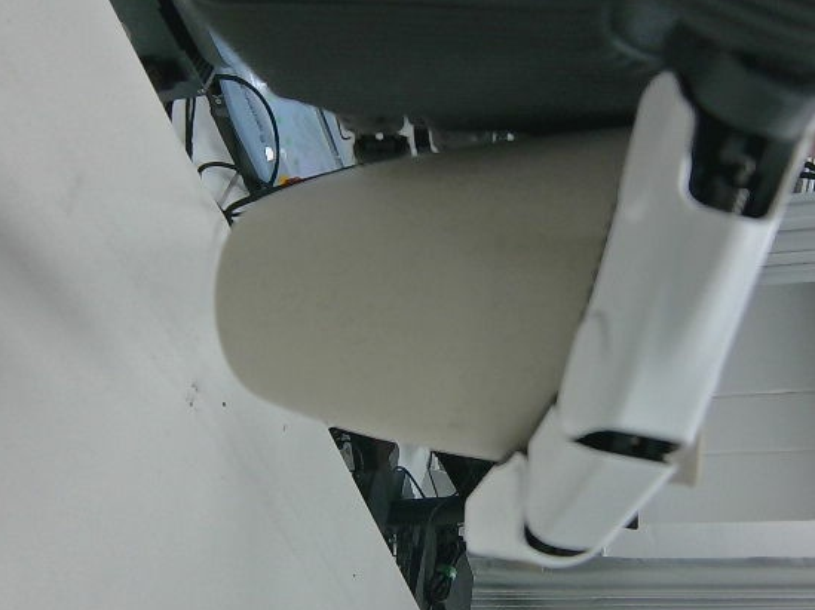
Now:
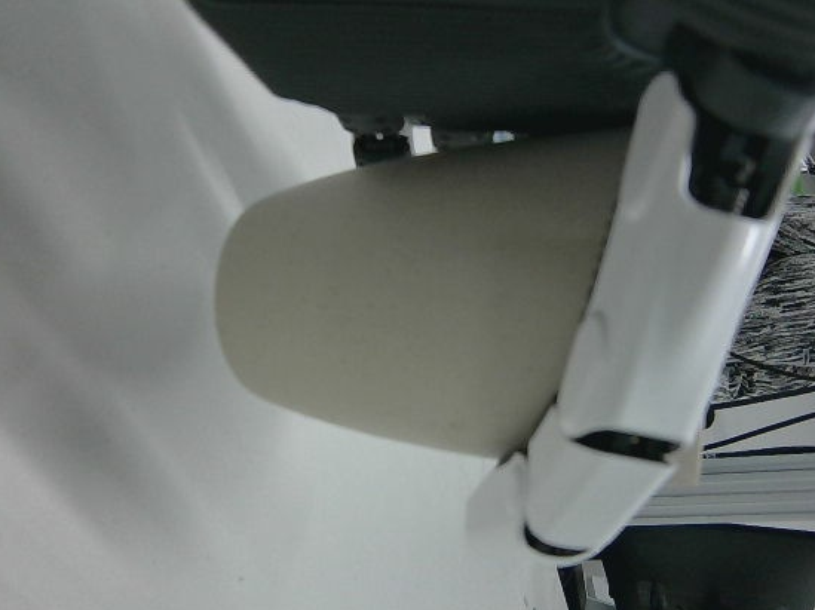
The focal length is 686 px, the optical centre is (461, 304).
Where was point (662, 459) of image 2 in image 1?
on the gripper
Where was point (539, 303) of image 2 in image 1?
moved
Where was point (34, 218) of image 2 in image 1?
out of view
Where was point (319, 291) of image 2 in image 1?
moved
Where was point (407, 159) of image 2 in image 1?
on the gripper
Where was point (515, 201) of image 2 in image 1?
moved
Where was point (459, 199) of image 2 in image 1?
moved
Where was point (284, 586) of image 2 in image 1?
out of view
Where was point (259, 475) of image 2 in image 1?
out of view
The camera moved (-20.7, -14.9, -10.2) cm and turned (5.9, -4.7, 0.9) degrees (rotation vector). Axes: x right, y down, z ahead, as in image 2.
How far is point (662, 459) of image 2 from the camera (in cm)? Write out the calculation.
In image 1: it moves with the camera, so can't triangulate
Depth ≈ 9.1 cm
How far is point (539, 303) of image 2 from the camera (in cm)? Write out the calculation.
In image 1: it moved, so can't triangulate
Depth ≈ 10.6 cm
